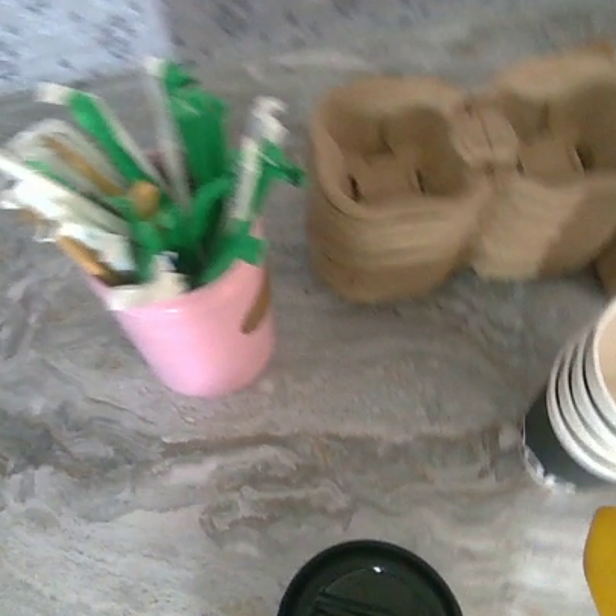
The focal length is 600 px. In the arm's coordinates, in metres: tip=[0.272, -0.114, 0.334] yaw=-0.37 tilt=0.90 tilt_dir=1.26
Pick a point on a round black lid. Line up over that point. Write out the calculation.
Round black lid: pixel (367, 613)
Where the gripper would land: (320, 584)
Error right in the picture: about 0.021 m
Error up in the picture: about -0.012 m
Picture right, in the arm's axes = (cos(yaw), sin(yaw)) = (cos(-0.37), sin(-0.37)) = (0.932, -0.362)
Picture up, in the arm's axes = (-sin(yaw), cos(yaw)) = (0.362, 0.932)
Move = error right * picture right + error up * picture up = 0.021 * (0.932, -0.362) + (-0.012) * (0.362, 0.932) = (0.015, -0.019) m
Goal = tip + move = (0.272, -0.114) + (0.015, -0.019) = (0.287, -0.133) m
Distance to move = sqrt(0.015^2 + (-0.019)^2) = 0.024 m
Lined up to begin with (within 0.02 m)? 0.024 >= 0.02, so no
